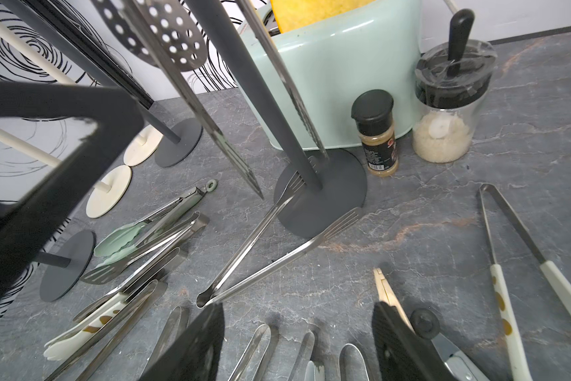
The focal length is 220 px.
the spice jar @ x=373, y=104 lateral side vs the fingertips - right
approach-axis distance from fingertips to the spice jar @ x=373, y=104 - 0.172 meters
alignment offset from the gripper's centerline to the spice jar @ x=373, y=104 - 0.075 meters to the right / 0.056 meters up
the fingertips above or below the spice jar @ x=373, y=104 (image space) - below
